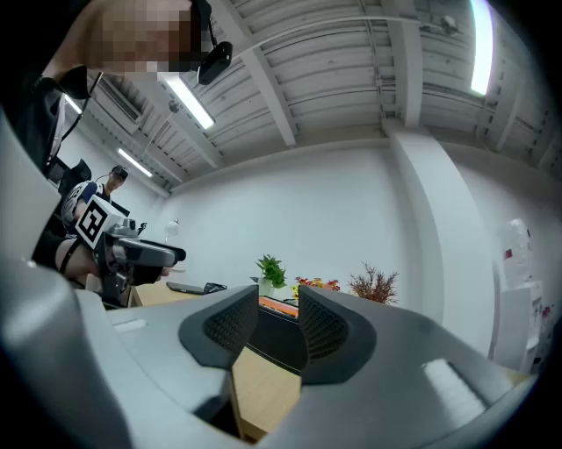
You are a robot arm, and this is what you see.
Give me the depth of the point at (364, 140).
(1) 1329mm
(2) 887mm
(1)
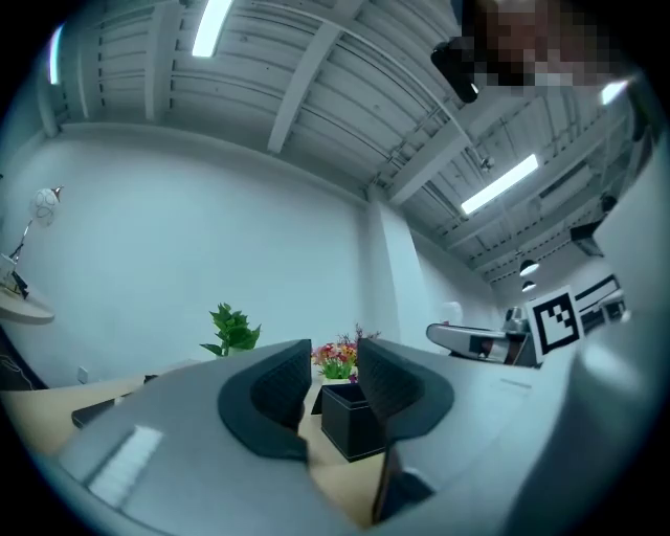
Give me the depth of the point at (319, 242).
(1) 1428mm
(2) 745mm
(1)
